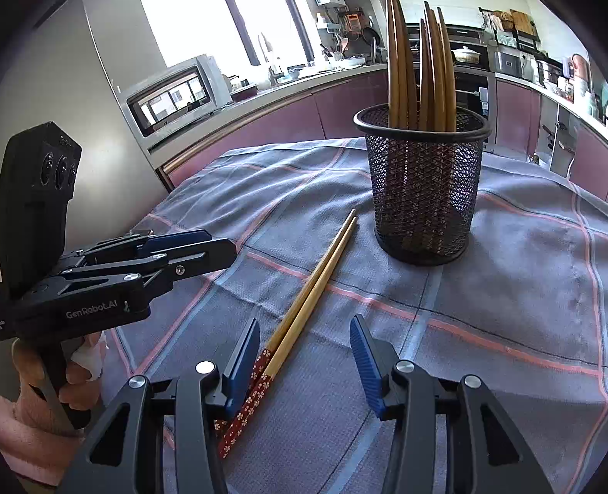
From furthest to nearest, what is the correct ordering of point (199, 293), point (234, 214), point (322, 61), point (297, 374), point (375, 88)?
point (322, 61)
point (375, 88)
point (234, 214)
point (199, 293)
point (297, 374)

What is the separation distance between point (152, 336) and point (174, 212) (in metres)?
0.221

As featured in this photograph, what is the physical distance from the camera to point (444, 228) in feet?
0.435

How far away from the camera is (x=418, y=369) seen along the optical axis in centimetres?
7.0

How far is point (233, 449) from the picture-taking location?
93mm

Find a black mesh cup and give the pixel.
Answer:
[424,191]

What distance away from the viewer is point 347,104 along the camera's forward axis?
1123 millimetres

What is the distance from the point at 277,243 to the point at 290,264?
0.101ft

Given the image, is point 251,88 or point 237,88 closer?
point 251,88

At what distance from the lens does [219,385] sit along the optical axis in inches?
2.71

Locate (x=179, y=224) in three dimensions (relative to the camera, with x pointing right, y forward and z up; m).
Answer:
(-0.175, 0.301, 0.035)

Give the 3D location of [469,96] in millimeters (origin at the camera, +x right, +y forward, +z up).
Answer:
(1410, 1345, 1331)

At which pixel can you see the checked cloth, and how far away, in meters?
(495, 291), 0.117 meters

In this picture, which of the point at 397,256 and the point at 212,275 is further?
the point at 212,275

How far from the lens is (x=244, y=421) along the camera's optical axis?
10.4 cm

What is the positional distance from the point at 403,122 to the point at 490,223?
0.371 ft

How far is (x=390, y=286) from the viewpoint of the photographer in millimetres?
147

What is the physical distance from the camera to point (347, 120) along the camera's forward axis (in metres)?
1.165

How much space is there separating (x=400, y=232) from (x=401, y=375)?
10.4 cm
